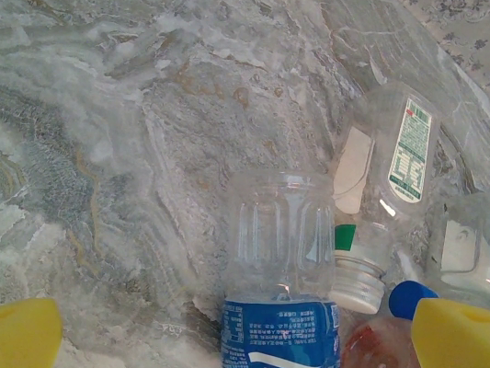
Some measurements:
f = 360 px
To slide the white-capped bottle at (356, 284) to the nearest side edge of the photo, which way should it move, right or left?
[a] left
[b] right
b
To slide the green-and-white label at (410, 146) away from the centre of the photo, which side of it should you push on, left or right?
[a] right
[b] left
b
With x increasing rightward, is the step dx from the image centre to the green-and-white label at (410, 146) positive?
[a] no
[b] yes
b
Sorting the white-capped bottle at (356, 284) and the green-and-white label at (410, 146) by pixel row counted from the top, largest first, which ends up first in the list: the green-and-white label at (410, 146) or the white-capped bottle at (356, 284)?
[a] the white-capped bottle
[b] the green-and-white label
a
